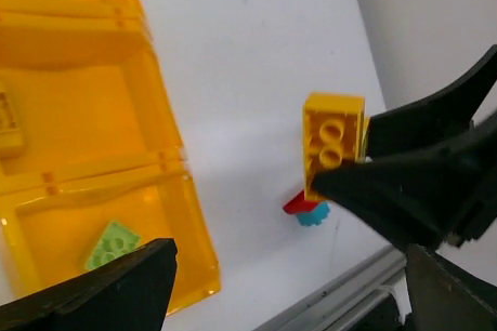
Operator: Teleop check — nudging the hand 0.3 metres forward, would it still be short of the light green lego?
Robot: No.
Operator: How much do the fingers need to go left or right to get in line with the light green lego?
Robot: Left 0.159 metres.
